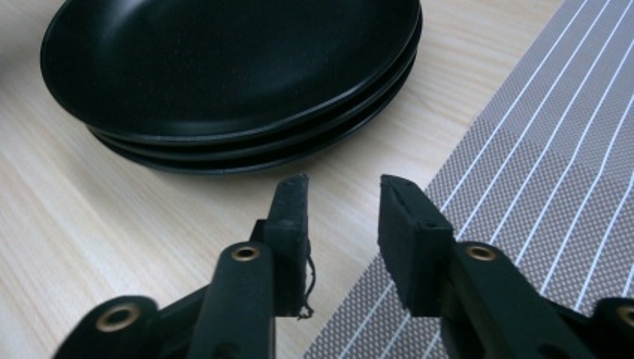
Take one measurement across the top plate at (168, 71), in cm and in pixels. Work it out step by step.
Physical span ~ 17.0 cm
Edges: (42, 71), (382, 71)
Span in pixels = 382 - 42 = 340 px
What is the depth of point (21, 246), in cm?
16.7
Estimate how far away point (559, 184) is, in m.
0.16
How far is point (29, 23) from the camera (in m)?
0.28
